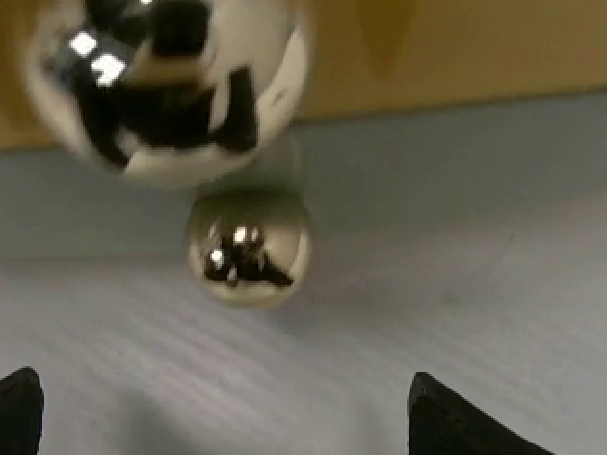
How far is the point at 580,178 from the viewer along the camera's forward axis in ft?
0.629

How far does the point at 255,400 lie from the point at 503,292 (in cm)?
6.6

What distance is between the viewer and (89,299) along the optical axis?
0.616ft

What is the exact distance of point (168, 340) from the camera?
0.607 ft

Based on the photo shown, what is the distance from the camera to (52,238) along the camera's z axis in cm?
19.1

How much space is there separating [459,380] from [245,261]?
7.1 centimetres

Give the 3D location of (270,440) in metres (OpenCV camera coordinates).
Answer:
(-0.008, 0.052, 0.179)

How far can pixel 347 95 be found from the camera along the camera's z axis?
17.4cm

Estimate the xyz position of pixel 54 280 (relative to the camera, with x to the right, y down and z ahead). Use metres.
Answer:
(-0.064, 0.013, 0.189)

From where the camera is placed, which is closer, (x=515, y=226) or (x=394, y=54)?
(x=394, y=54)

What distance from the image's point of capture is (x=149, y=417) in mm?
181

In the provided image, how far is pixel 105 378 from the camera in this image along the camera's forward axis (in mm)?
183

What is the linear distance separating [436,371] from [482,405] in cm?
1.4

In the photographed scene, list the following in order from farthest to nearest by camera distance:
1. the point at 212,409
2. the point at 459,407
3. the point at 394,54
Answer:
the point at 212,409
the point at 394,54
the point at 459,407

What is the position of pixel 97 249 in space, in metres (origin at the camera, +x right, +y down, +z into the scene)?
(-0.053, 0.006, 0.191)

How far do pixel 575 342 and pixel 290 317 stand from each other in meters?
0.069

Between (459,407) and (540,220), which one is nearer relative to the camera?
(459,407)

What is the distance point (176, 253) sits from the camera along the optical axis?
0.190 metres

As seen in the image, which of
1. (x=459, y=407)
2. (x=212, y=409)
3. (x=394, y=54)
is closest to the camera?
(x=459, y=407)

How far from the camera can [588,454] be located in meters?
0.177

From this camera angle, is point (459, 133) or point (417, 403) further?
point (459, 133)
